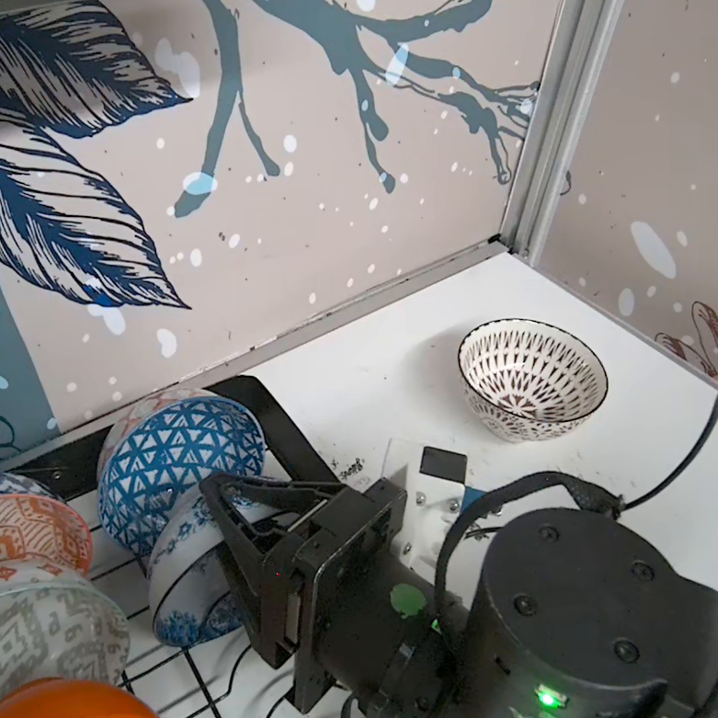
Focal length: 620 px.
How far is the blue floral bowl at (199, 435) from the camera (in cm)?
37.4
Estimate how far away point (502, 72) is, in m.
0.61
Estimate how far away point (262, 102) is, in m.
0.49
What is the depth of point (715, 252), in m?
0.59
